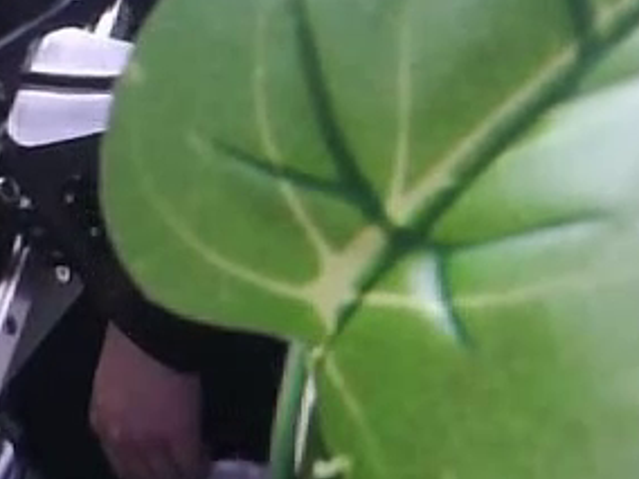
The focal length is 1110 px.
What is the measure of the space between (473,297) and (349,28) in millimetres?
22

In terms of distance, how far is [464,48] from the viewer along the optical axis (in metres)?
0.079

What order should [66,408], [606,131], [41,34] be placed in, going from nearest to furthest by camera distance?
[606,131], [41,34], [66,408]

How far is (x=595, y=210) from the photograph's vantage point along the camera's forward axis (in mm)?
75

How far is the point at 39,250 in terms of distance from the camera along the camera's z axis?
0.234 metres

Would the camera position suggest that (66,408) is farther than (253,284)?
Yes

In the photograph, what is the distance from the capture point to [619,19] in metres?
0.076

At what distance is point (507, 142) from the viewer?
3.10 inches

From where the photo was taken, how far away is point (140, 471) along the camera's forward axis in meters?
0.615

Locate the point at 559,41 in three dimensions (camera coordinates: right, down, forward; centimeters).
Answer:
(1.7, -1.4, 7.7)

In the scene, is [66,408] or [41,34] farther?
[66,408]

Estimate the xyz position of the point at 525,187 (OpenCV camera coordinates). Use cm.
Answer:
(1.4, -0.4, 7.8)

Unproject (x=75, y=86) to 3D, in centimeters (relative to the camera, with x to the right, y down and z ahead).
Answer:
(-5.0, -3.1, 22.5)

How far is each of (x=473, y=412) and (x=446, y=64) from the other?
0.025 meters

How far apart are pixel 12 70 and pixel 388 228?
17.1 centimetres

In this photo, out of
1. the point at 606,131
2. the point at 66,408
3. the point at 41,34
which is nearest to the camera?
the point at 606,131

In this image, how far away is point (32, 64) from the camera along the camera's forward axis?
0.231 m

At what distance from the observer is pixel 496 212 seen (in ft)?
0.259

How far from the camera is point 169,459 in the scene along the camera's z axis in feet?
1.988

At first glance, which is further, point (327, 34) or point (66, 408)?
point (66, 408)

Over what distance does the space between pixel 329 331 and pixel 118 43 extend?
6.44 inches

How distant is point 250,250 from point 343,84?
0.015 meters
